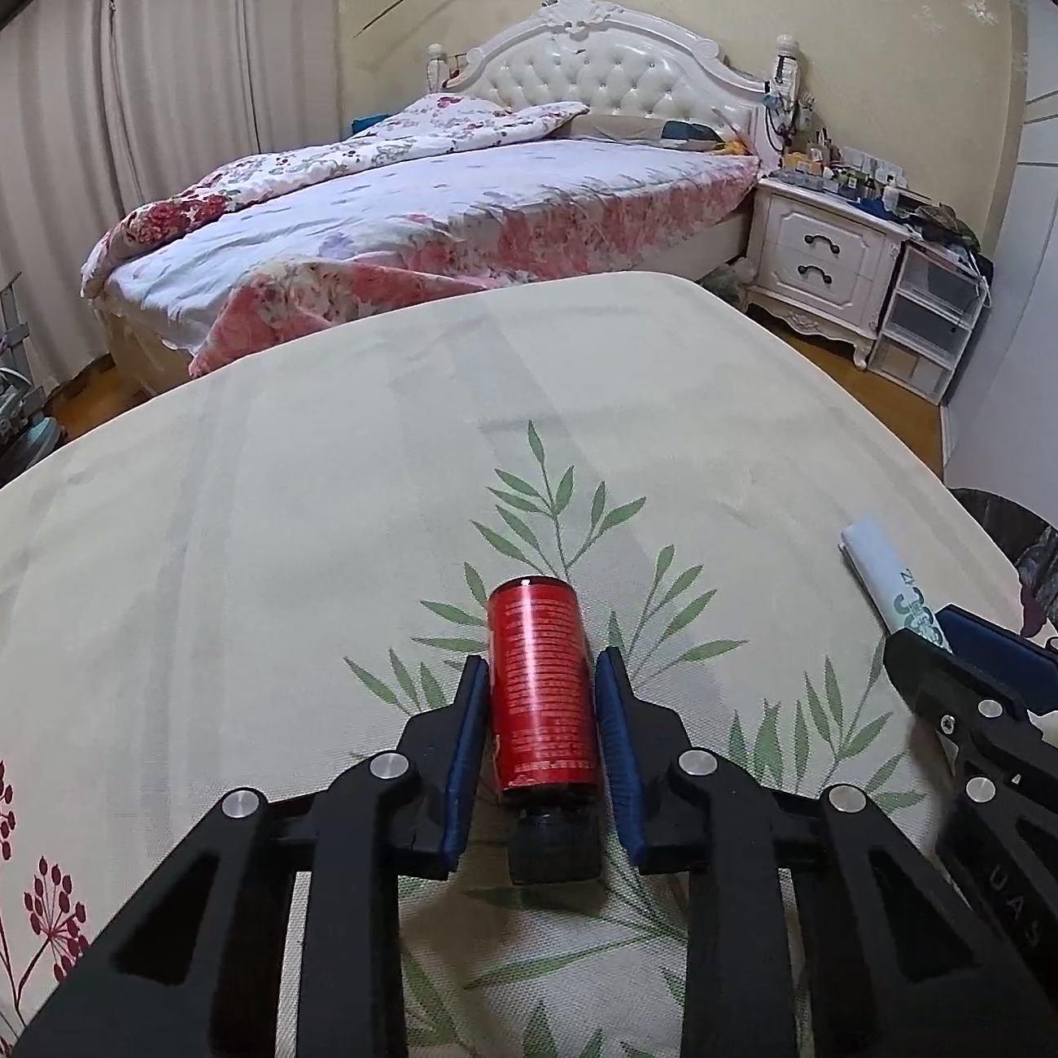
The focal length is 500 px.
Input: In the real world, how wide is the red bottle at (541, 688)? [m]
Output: About 0.021 m.
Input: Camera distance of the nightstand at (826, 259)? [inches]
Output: It's about 49.6 in away.
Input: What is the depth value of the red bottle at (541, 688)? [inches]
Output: Its depth is about 4.1 in.
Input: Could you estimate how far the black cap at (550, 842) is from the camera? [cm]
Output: It's roughly 8.9 cm from the lens.
